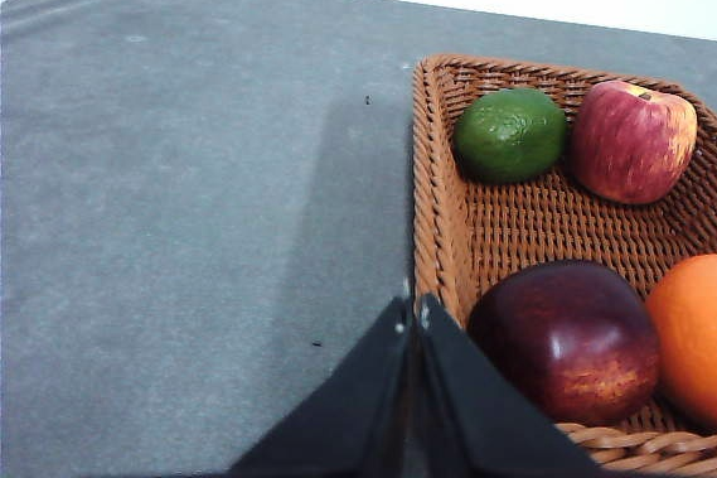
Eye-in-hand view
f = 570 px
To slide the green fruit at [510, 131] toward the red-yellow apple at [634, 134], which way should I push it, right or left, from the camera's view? right
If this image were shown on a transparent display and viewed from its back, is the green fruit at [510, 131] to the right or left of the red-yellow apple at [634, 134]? right
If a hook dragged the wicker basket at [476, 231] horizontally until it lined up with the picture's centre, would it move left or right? left
